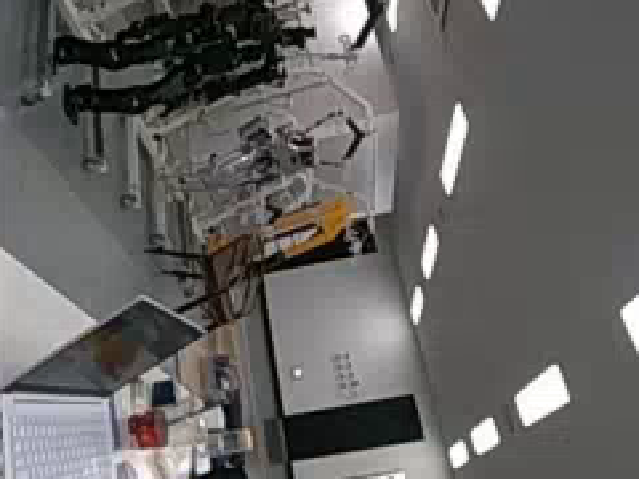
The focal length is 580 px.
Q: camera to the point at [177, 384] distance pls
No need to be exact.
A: 1.4 m.
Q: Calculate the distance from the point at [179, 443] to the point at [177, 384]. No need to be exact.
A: 0.2 m.
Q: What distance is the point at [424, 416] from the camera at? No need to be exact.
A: 6.7 m.
